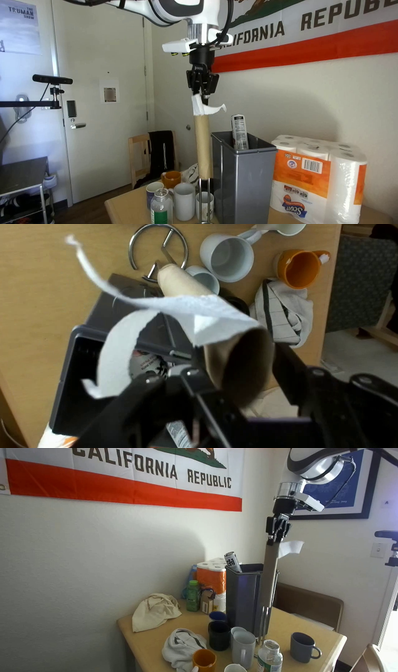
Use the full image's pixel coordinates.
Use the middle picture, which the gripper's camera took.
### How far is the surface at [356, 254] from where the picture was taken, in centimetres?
107 centimetres, roughly.

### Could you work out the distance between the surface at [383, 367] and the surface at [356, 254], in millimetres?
About 606 millimetres apart.

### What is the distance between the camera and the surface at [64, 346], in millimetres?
Estimated at 648 millimetres.

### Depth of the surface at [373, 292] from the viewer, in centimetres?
Roughly 117 centimetres.

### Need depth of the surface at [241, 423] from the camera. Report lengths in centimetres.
I'd estimate 9 centimetres.

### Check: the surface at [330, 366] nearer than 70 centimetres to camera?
No.

